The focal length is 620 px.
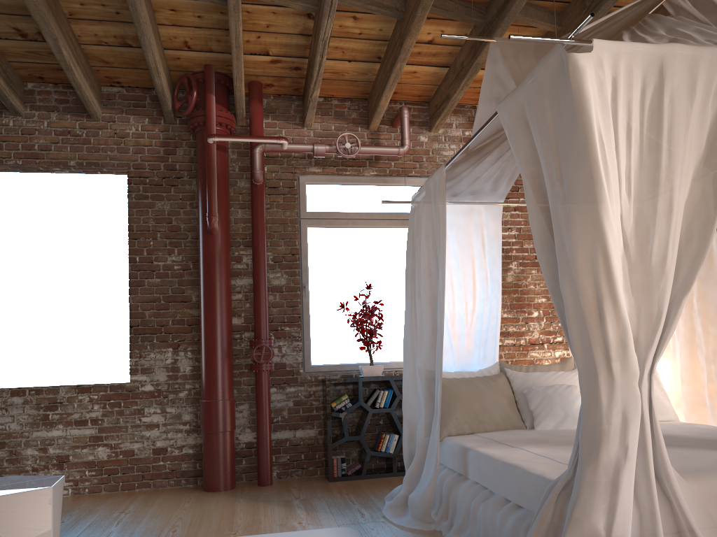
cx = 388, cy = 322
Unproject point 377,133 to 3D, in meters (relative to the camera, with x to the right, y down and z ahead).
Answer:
(-0.12, -1.73, 5.67)

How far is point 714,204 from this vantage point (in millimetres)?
2233

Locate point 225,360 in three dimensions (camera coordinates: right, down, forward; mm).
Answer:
(-1313, 311, 4968)

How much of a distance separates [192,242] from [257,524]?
2.54m

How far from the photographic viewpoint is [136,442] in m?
5.05

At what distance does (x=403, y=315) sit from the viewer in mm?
5697

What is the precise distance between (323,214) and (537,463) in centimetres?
344

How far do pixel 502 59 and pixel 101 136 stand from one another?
3526 millimetres

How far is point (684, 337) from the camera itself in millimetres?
4200

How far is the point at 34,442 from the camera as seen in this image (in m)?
4.90

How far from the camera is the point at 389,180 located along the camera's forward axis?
5735 mm

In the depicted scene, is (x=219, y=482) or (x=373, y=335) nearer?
(x=219, y=482)

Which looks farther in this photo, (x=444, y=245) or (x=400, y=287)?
(x=400, y=287)

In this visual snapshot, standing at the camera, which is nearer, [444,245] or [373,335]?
[444,245]

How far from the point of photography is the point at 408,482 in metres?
3.91

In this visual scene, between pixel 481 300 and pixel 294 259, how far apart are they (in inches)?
73.4

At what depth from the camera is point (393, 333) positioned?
5.67m

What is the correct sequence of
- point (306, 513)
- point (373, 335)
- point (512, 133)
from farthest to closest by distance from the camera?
point (373, 335), point (306, 513), point (512, 133)

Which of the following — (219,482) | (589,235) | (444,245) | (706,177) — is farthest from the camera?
(219,482)

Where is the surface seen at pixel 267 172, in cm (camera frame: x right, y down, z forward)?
(-107, -132, 543)

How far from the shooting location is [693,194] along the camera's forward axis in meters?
2.30

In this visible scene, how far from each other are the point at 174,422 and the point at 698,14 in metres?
4.55

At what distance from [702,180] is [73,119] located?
191 inches
